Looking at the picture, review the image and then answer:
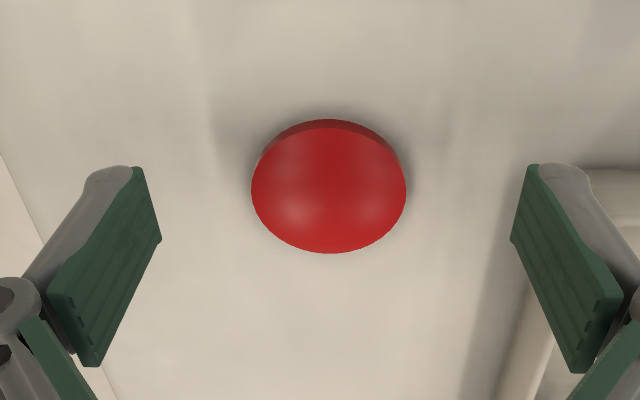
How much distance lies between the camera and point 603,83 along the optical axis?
0.151m

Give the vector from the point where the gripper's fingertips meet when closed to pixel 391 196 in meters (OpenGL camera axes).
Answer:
(0.020, 0.001, -0.031)

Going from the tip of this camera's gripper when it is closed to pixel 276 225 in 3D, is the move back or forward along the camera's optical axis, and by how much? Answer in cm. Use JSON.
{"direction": "forward", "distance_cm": 4.0}

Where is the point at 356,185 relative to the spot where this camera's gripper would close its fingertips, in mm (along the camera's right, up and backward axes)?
(8, 5, -27)

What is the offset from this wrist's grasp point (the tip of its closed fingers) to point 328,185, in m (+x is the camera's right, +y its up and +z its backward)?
(-0.001, 0.005, -0.026)

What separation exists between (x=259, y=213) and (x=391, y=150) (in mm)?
50

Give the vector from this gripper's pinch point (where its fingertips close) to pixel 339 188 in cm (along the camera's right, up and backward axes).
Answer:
(0.3, 0.4, -2.7)

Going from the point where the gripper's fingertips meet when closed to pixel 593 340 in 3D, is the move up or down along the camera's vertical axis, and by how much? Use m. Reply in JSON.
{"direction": "down", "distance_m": 0.027}

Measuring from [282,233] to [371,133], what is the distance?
1.88 inches

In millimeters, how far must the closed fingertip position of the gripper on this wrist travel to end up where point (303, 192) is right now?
30

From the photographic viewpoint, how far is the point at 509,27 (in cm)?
14.2

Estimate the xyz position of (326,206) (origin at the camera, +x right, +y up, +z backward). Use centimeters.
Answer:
(0.2, -0.2, -16.7)

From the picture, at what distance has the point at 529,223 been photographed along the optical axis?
0.126 meters

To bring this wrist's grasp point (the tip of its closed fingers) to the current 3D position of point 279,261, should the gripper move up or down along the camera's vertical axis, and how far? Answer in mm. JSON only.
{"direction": "down", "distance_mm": 24}

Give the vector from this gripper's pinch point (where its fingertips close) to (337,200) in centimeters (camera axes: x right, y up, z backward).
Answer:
(0.2, 0.0, -2.9)

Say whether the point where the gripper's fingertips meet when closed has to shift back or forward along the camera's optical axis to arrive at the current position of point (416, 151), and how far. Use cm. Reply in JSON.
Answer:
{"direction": "forward", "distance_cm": 3.1}

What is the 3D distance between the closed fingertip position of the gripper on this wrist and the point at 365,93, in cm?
3.9

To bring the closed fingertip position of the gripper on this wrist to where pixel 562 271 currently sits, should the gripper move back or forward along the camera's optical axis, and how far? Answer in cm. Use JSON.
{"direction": "back", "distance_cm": 2.9}

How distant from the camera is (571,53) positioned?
14.6cm

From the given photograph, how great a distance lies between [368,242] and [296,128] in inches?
1.96
